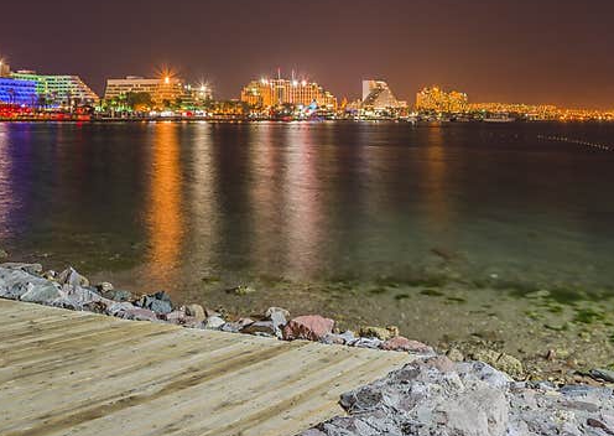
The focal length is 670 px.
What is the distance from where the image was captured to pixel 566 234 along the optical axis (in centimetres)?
2172

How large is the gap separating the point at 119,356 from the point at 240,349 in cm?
111

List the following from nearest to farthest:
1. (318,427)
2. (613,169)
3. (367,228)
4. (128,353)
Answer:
(318,427)
(128,353)
(367,228)
(613,169)

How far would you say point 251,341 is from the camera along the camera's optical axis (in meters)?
6.71

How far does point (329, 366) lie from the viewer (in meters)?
6.02

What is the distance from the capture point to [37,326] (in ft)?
23.2

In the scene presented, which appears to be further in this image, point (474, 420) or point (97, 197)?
point (97, 197)

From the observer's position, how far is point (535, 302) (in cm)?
1306

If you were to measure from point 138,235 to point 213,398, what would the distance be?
16.4 meters

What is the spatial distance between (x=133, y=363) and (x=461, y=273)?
11033mm

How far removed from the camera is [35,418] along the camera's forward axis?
15.9 ft

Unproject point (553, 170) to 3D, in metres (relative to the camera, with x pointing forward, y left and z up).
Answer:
(51.88, -19.56, 3.76)

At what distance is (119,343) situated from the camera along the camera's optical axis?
21.6ft

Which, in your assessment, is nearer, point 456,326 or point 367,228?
point 456,326

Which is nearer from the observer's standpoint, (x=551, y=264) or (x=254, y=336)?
(x=254, y=336)

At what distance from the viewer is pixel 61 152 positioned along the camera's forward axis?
6470 centimetres

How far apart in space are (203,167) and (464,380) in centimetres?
4497

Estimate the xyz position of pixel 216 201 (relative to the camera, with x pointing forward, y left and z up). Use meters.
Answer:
(30.23, 4.07, 0.74)

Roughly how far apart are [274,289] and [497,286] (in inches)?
192

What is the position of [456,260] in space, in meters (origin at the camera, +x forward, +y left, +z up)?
(17.22, -3.91, -1.12)

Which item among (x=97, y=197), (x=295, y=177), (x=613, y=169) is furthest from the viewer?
(x=613, y=169)

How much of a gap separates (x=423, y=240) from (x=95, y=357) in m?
15.1

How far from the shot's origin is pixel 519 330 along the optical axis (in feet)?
37.2
